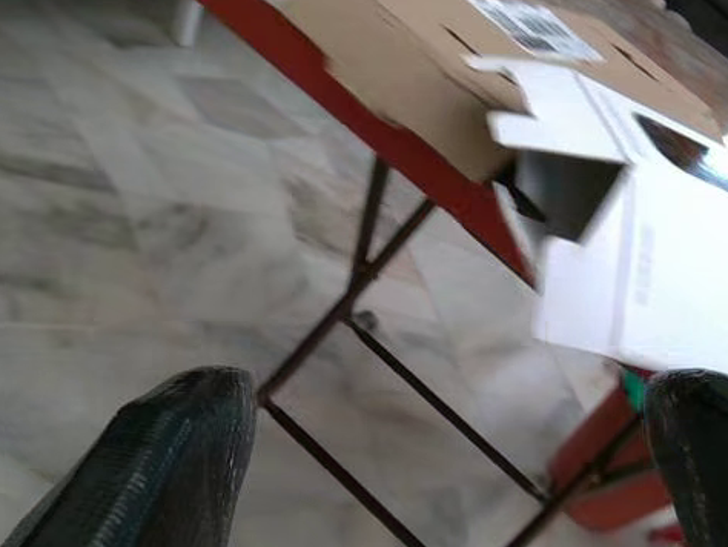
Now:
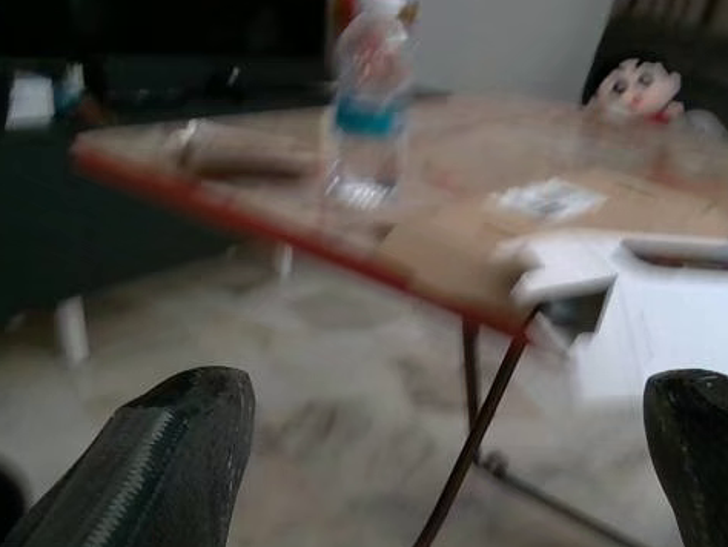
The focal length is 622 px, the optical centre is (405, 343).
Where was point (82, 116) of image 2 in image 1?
out of view
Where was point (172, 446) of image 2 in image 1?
on the gripper
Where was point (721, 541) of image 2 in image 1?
on the gripper
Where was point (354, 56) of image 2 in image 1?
out of view
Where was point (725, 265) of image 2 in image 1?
out of view
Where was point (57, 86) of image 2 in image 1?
out of view
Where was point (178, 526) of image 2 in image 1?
on the gripper
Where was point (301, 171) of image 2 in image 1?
out of view
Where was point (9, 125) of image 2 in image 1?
out of view
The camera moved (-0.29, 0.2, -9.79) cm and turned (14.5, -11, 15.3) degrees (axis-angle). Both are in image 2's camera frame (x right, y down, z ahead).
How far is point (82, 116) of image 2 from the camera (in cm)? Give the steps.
Same point in image 1: out of view, so can't triangulate
Estimated depth ≈ 105.9 cm
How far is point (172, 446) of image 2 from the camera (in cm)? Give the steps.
Same point in image 1: it moves with the camera, so can't triangulate
Estimated depth ≈ 6.9 cm
